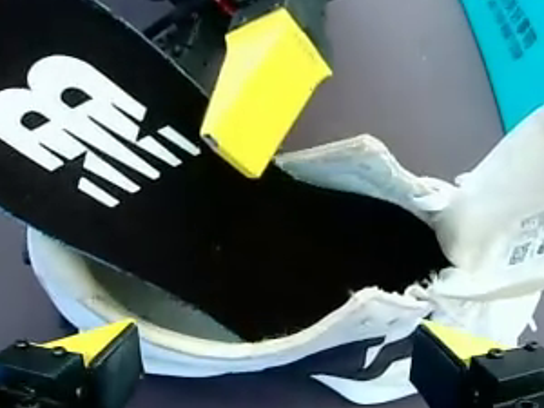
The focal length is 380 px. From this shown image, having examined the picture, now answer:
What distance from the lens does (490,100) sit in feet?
1.211

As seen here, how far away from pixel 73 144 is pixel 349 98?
0.270 meters

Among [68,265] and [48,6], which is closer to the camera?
[48,6]

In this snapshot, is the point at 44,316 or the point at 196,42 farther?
the point at 44,316

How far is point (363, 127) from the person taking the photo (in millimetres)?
298

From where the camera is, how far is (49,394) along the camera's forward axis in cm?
6.3

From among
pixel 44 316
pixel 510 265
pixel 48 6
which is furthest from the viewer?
pixel 44 316

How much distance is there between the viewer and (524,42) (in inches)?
12.81

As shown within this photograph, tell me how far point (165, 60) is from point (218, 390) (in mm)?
168

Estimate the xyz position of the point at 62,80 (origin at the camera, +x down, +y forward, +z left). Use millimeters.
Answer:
(-26, 70, 45)

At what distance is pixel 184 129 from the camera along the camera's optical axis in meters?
0.096

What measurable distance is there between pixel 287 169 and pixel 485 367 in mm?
99

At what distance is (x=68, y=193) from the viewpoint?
71 mm

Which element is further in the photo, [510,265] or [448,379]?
[510,265]

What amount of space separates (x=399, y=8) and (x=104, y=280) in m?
0.454

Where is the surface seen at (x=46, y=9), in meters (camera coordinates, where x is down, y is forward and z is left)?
(-0.043, 0.066, 0.051)

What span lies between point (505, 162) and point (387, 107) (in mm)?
200

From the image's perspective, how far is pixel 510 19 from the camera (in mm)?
352

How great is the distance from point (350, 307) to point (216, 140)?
0.062 metres

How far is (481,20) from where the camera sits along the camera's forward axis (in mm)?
417

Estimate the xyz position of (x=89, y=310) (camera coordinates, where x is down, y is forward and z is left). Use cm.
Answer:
(3.4, 10.8, 5.8)

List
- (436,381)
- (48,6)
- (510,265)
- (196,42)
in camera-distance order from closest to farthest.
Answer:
1. (48,6)
2. (436,381)
3. (510,265)
4. (196,42)

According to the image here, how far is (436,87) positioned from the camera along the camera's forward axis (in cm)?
35.0
